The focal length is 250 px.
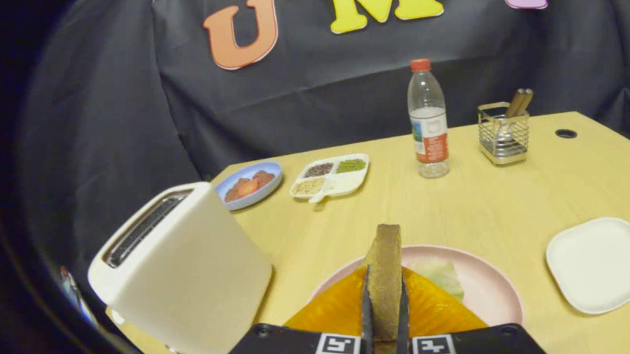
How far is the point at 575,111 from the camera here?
0.46 metres

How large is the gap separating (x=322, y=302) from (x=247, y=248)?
7.72 inches

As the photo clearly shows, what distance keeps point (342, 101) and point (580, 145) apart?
682mm

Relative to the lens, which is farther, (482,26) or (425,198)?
(482,26)

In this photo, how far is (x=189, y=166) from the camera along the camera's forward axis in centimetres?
97.5

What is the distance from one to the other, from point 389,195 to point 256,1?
33.40 inches

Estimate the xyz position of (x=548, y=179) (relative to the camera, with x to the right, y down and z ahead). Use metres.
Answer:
(0.375, 0.013, 0.277)

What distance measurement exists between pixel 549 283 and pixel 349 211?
1.023ft

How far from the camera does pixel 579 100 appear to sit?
1.408 ft

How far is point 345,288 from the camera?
120mm

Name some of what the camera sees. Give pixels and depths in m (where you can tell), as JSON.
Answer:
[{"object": "orange-toned slice", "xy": [434, 312], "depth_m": 0.083}, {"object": "pink plate", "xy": [487, 280], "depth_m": 0.177}, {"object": "wooden table", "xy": [511, 203], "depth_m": 0.273}, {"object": "blue dish", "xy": [248, 183], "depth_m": 0.587}, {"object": "wire holder", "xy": [503, 133]}]

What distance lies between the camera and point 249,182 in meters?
0.59

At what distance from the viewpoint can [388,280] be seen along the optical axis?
11.7cm

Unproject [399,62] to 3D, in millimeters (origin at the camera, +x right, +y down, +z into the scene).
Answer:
(227, -387, 629)

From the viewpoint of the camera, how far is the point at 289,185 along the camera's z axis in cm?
55.4

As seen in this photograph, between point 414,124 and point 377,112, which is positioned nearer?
point 414,124

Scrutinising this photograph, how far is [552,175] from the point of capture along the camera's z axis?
28.0 centimetres

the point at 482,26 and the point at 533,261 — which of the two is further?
the point at 482,26
